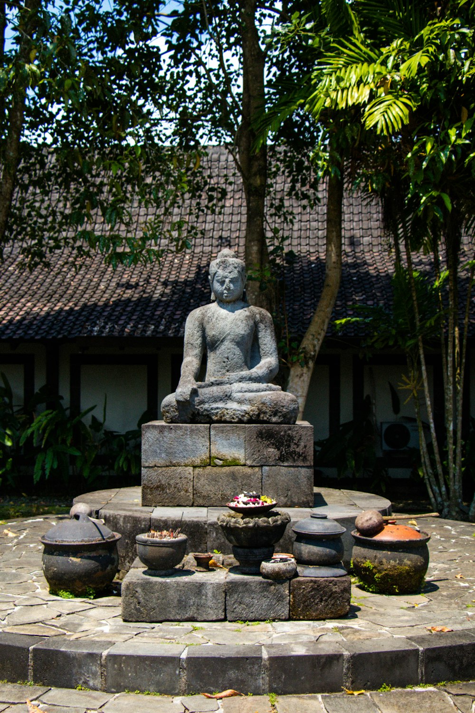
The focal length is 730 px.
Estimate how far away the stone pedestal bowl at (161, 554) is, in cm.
463.7
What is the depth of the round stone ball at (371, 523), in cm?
512.9
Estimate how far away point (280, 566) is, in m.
4.60
